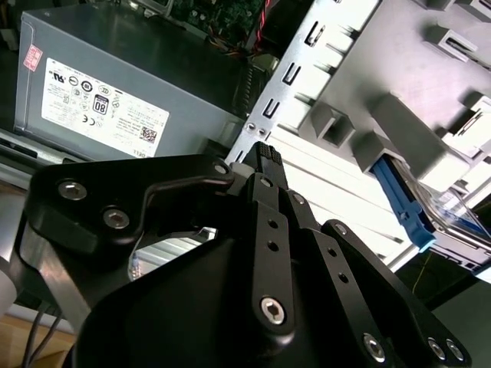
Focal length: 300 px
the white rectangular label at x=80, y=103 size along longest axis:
78 mm
